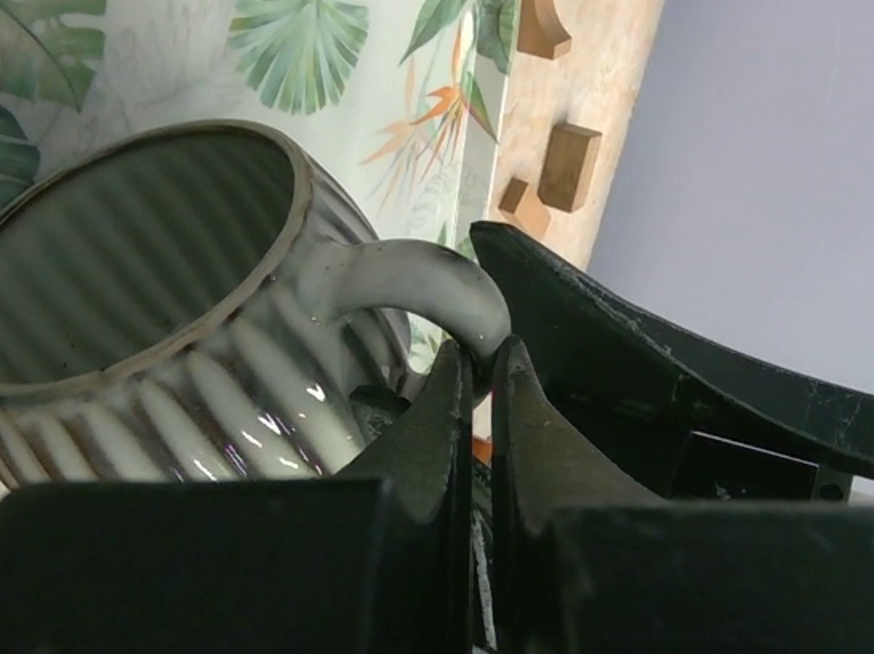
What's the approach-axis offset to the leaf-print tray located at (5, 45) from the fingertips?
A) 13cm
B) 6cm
B
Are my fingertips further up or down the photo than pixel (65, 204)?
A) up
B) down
B
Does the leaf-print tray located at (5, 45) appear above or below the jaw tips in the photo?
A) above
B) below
A
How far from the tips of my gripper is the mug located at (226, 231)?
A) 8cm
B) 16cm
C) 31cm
A
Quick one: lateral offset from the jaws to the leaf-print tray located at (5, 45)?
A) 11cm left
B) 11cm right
A
